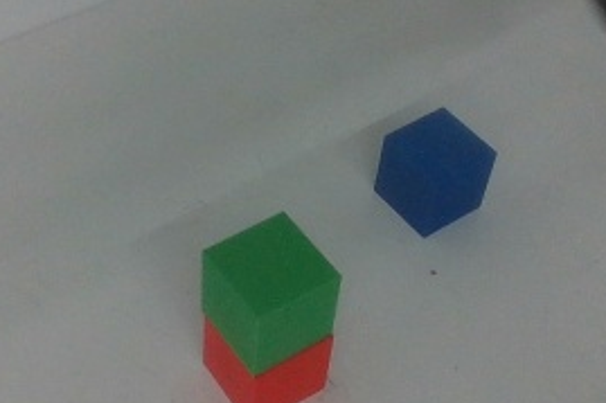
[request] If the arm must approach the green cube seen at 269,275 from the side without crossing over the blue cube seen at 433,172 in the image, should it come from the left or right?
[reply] left
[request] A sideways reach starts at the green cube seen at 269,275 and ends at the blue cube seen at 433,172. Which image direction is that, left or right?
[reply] right
